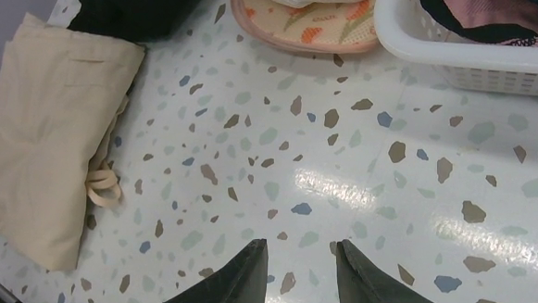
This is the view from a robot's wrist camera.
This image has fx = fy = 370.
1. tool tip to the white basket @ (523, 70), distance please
About 148 millimeters.
